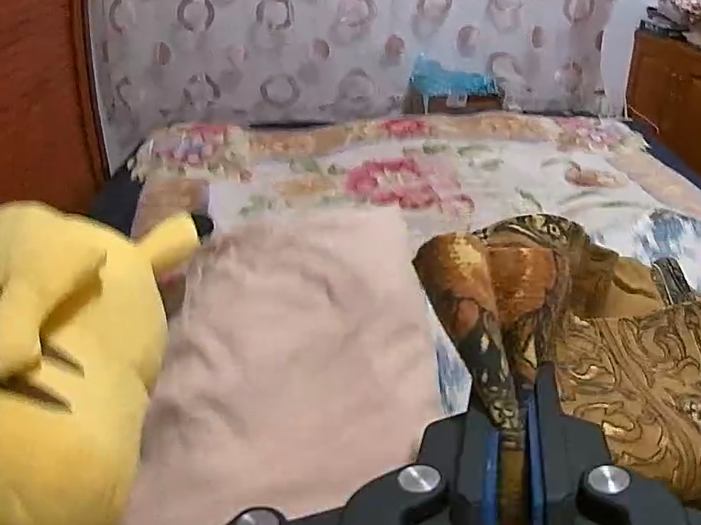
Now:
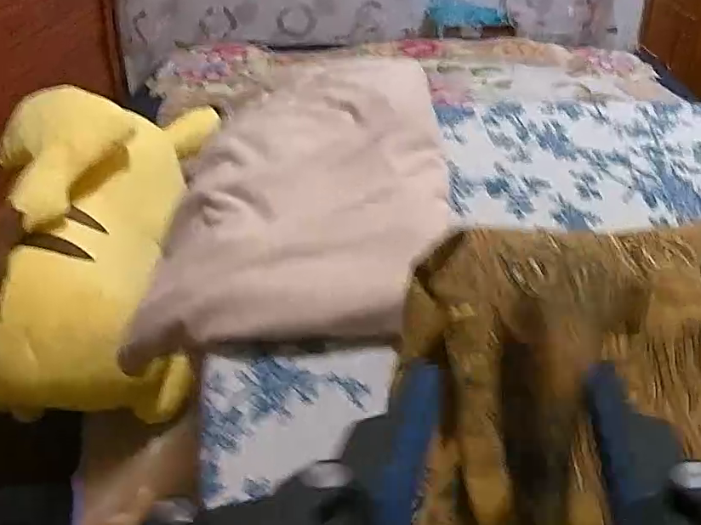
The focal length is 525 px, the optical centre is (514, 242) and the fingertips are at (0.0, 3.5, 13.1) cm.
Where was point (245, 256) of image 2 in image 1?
[224, 490]
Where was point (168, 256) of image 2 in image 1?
[146, 460]
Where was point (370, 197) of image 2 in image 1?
[354, 414]
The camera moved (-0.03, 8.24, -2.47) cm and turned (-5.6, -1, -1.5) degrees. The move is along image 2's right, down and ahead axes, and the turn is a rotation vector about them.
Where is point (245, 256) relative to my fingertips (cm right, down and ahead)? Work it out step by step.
Same point in image 1: (224, 490)
Lens distortion: too large to triangulate
Depth ≈ 22.5 cm
Right of the camera ≈ -12.8 cm
Down from the camera ≈ 0.7 cm
Offset = (right, down, depth) - fingertips = (-12.8, 0.7, 22.5) - (0.0, 3.5, 13.1) = (-12.8, -2.8, 9.4) cm
Between the fingers? no
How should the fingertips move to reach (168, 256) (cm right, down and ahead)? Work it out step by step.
Same point in image 1: (146, 460)
Lens distortion: too large to triangulate
Depth ≈ 23.7 cm
Right of the camera ≈ -18.6 cm
Down from the camera ≈ 0.7 cm
Offset = (right, down, depth) - fingertips = (-18.6, 0.7, 23.7) - (0.0, 3.5, 13.1) = (-18.6, -2.8, 10.6) cm
Between the fingers? no
